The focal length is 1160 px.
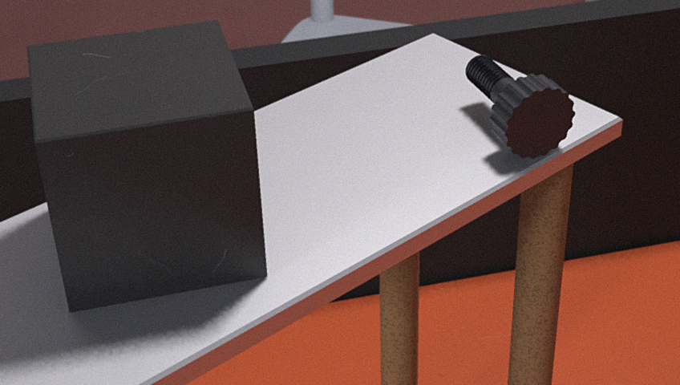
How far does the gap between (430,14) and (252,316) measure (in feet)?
7.40

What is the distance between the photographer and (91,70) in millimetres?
297

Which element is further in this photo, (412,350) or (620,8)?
(620,8)

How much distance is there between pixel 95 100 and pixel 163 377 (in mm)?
69

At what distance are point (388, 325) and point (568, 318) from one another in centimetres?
16.4

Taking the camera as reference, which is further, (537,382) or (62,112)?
(537,382)

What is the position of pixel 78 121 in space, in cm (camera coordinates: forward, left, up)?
(27.5, 6.2, 1.7)

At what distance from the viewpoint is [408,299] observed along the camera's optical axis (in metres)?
0.46

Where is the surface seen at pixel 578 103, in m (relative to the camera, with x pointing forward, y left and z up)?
(0.380, -0.078, 0.029)

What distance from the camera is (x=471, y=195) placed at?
337mm

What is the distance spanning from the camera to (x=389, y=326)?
46.7cm

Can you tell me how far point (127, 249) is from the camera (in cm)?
29.1

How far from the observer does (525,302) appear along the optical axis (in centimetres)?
39.3

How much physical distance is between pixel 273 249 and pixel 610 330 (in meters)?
0.32

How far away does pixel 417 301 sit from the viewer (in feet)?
1.52

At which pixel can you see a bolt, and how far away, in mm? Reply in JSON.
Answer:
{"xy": [523, 107], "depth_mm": 340}

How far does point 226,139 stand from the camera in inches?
11.07

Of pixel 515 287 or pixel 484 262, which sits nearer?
pixel 515 287
